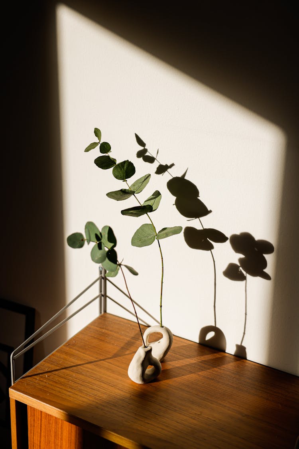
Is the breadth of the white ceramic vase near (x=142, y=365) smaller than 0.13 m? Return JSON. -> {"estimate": true}
